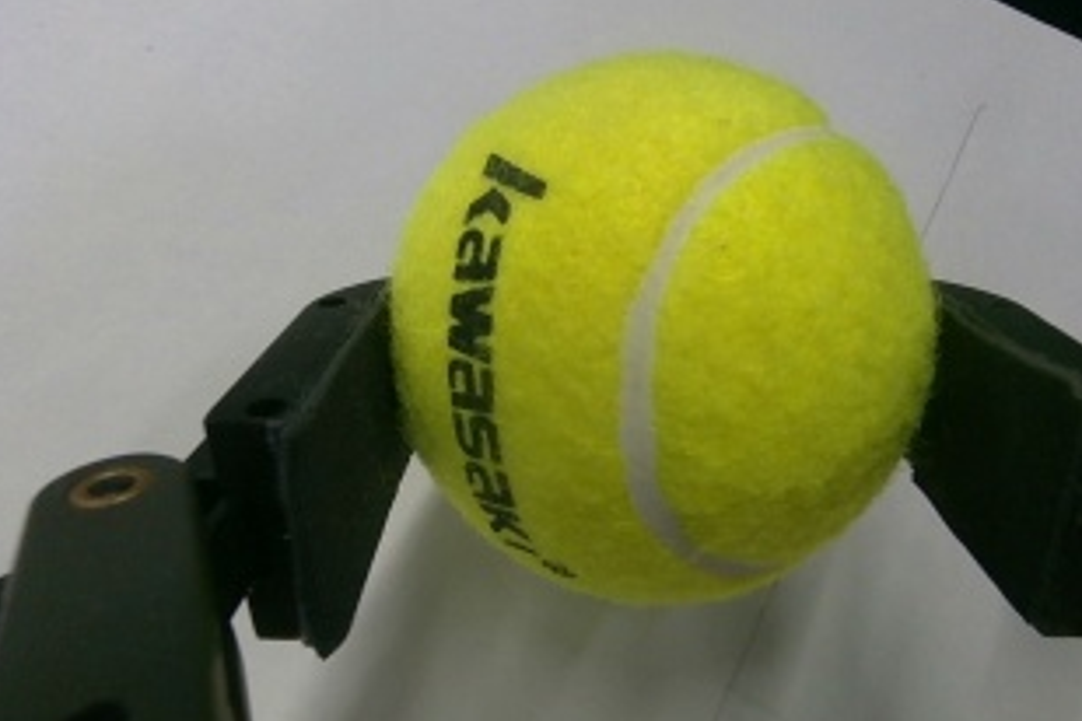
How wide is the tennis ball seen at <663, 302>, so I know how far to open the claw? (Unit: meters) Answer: 0.055
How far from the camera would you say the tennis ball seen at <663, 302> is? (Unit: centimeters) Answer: 6.4
